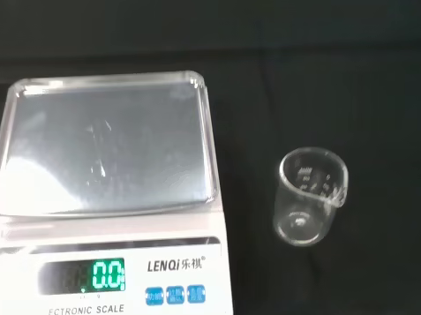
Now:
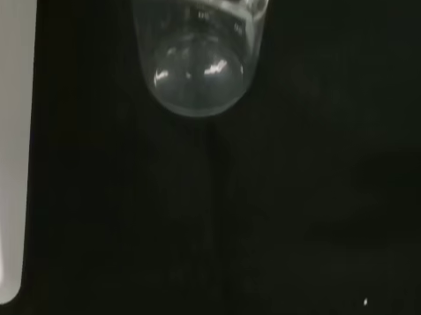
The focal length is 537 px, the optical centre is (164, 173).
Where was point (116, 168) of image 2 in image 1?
[264, 270]
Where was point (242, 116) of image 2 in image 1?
[323, 246]
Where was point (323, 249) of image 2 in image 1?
[371, 309]
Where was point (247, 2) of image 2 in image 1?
[335, 199]
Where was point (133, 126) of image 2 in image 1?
[269, 250]
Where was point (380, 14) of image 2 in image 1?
[385, 196]
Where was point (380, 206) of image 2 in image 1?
[395, 290]
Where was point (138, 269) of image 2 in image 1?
out of view
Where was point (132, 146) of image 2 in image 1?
[270, 260]
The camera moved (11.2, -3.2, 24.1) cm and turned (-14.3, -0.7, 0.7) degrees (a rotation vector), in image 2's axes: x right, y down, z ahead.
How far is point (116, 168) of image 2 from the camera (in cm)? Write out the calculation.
Same point in image 1: (264, 270)
Lens distortion: small
With the camera's turn undone = (264, 270) rotated by (14.3, 0.7, -0.7) degrees = (270, 134)
Shift in x = 270 − 116 = 154 px
Pixels from centre = 270 − 164 = 106 px
Depth = (focal length × move right − pixels from centre × move ahead) ÷ shift = (537 × 11.2 − 106 × 24.1) ÷ 154 = (6014.4 − 2554.6) ÷ 154 = 3459.8 ÷ 154 = 22.5 cm
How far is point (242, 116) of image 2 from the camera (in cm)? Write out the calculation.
Same point in image 1: (323, 246)
Lens distortion: small
With the camera's turn undone = (323, 246) rotated by (14.3, 0.7, -0.7) degrees = (330, 109)
Shift in x = 330 − 242 = 88 px
Pixels from centre = 330 − 164 = 166 px
Depth = (focal length × move right − pixels from centre × move ahead) ÷ shift = (537 × 11.2 − 166 × 24.1) ÷ 88 = (6014.4 − 4000.6) ÷ 88 = 2013.8 ÷ 88 = 22.9 cm
